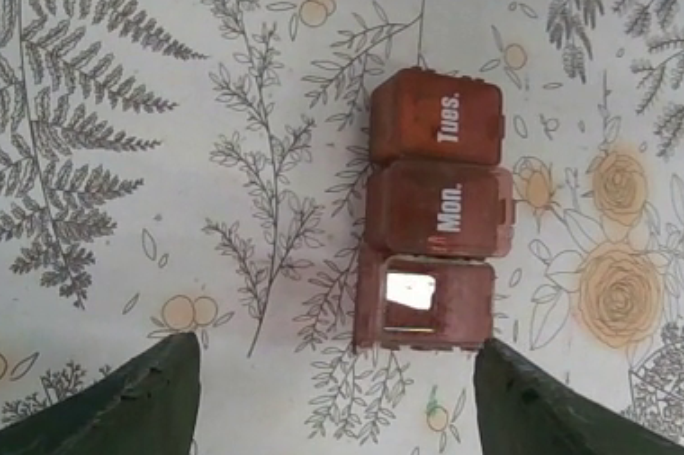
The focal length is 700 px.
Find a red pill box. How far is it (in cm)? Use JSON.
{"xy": [431, 114], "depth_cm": 21.5}
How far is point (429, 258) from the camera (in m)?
0.214
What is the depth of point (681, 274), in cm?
27.8
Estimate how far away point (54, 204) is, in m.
0.199
